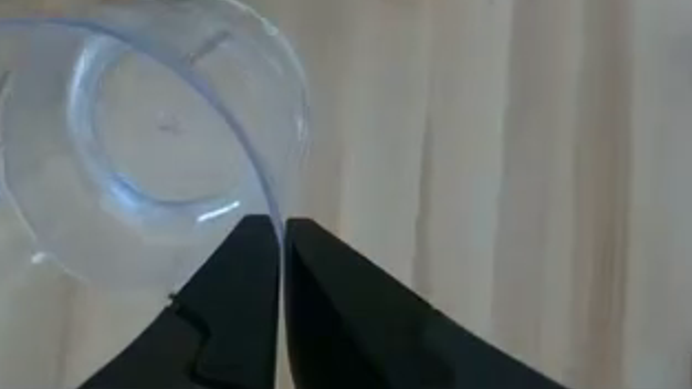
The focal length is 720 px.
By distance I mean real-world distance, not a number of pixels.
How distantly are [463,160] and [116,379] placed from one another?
1.293ft

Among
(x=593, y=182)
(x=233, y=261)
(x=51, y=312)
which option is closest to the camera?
(x=233, y=261)

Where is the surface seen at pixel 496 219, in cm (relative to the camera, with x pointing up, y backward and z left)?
(-1.4, -44.5, -8.5)

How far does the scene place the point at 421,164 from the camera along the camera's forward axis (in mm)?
435

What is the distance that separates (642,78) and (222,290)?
45.3 cm

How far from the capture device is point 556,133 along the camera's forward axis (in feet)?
1.515

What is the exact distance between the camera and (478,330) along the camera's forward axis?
1.435 ft

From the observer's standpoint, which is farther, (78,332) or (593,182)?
(593,182)

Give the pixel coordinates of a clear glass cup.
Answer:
(87,171)

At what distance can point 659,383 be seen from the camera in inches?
18.39

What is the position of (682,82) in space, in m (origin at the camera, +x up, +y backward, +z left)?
(0.071, -0.484, -0.205)

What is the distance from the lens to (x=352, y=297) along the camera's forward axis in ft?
0.258

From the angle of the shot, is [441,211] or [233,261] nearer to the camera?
[233,261]

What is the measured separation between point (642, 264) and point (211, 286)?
0.437 meters

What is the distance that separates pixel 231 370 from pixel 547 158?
0.418 meters

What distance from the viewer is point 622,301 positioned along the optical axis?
0.465m

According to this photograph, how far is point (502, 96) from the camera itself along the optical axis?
0.453 m

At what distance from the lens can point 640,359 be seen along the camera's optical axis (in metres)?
0.465
